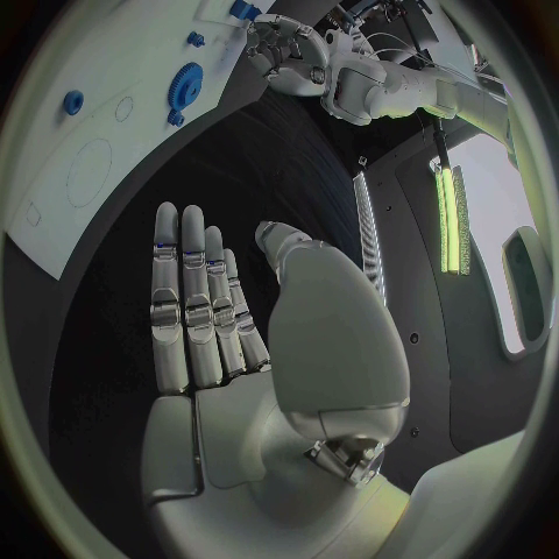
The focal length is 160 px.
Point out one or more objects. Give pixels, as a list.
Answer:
- gear [184,85]
- board [71,153]

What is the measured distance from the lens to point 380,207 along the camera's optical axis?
1.967 m

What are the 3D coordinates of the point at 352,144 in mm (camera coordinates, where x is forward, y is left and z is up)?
(2139, -1329, 1862)

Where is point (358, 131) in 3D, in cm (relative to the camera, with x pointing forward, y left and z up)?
(193.8, -137.2, 197.2)

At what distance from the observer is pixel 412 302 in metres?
1.290

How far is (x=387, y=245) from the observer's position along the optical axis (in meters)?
1.739

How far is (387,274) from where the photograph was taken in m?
1.647

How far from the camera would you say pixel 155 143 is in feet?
0.529

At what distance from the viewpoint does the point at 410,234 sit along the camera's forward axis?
4.819 ft

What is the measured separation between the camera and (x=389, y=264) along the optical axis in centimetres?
164.8

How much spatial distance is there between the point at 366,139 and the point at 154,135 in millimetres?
3080

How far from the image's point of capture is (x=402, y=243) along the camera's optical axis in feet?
5.091

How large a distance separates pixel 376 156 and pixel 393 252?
64.18 inches
